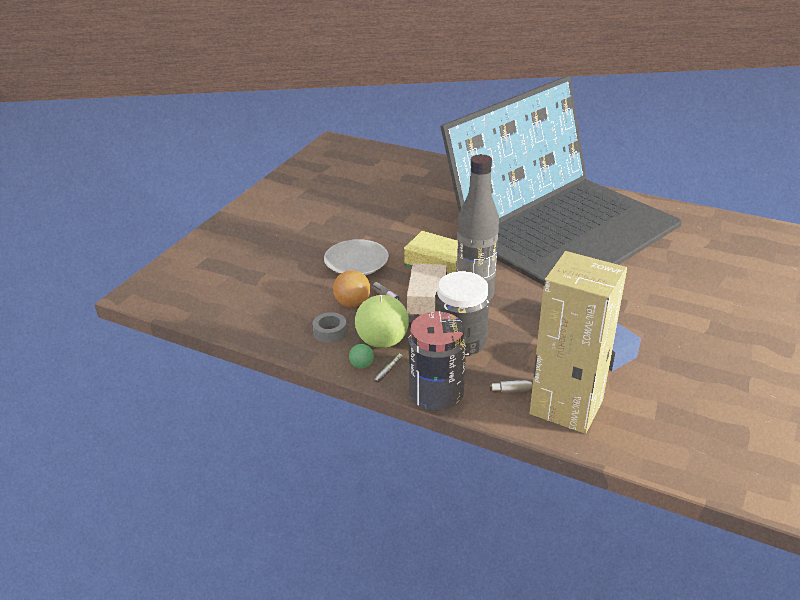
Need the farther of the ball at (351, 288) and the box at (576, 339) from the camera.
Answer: the ball
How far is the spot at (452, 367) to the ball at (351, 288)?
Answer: 0.26 meters
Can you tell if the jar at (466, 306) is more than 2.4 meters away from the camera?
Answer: no
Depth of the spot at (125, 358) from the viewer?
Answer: 2.43 meters
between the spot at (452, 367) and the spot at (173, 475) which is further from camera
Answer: the spot at (173, 475)
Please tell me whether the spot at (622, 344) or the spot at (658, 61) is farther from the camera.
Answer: the spot at (658, 61)
